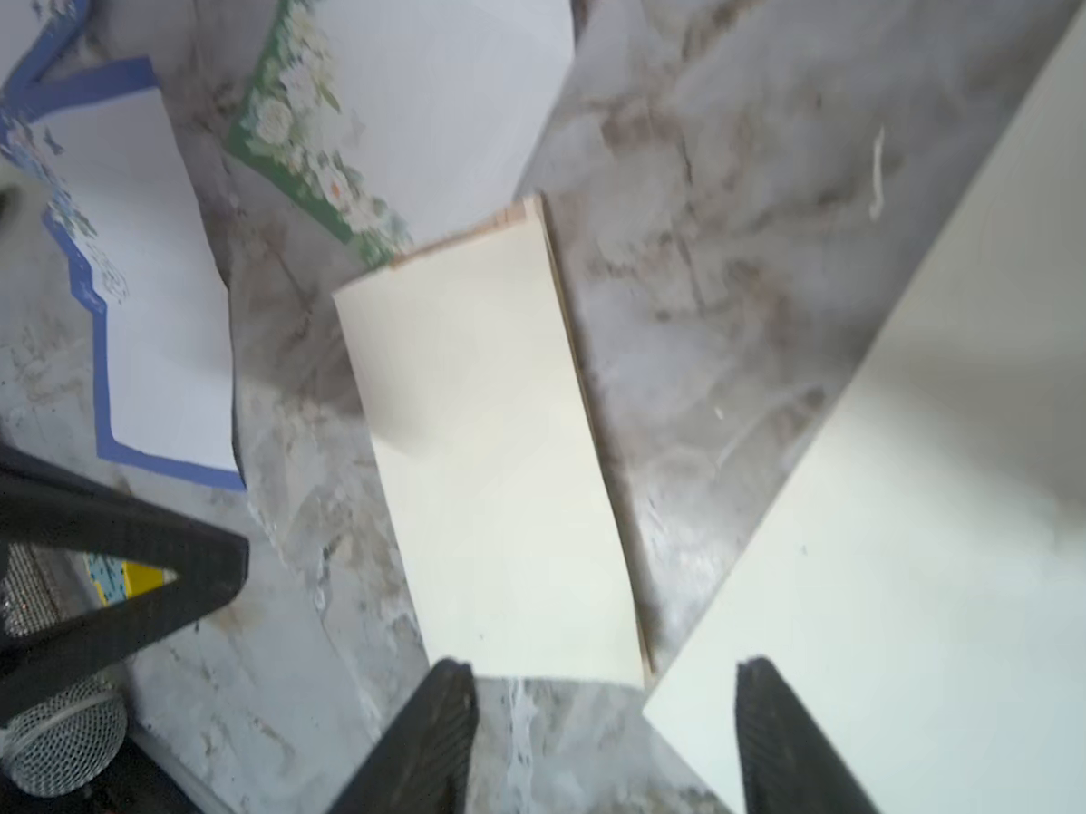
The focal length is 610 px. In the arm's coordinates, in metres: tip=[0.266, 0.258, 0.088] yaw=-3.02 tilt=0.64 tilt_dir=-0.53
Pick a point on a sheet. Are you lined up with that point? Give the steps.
Sheet: pixel (84, 129)
Spot straight below the gripper: (752, 530)
Error right in the image ≈ -0.269 m
Error up in the image ≈ 0.115 m
Image right, in the arm's axes = (cos(yaw), sin(yaw)) = (cos(-3.02), sin(-3.02)) = (-0.993, -0.121)
Image up, in the arm's axes = (-sin(yaw), cos(yaw)) = (0.121, -0.993)
Move = error right × image right + error up × image up = -0.269 × (-0.993, -0.121) + 0.115 × (0.121, -0.993) = (0.281, -0.082) m
Goal = tip + move = (0.266, 0.258) + (0.281, -0.082) = (0.547, 0.176) m
Length of the move = √(0.281² + (-0.082)²) = 0.293 m
Lined up (within 0.02 m)? 0.293 ≥ 0.02, so no
